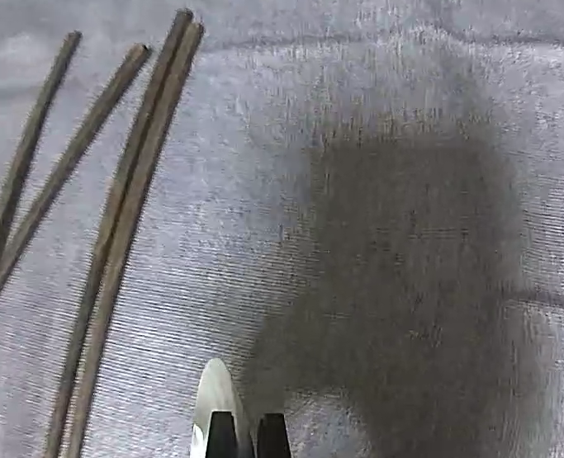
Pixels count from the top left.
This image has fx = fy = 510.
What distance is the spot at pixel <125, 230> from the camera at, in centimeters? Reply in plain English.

The depth is 19.5 centimetres.

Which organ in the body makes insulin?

The pancreas

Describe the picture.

A close view of a wrinkled fabric surface with several thin brown sticks at the left, a dark shadow at the right, and a pale, rounded-tipped object by black gripper tips at the bottom.

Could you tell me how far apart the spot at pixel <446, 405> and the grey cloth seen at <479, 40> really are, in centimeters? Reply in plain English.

Just about 14.9 centimetres.

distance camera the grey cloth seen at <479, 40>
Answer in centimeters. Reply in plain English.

The depth is 19.8 centimetres.

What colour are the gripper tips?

Black

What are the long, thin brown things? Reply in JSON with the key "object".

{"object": "sticks"}

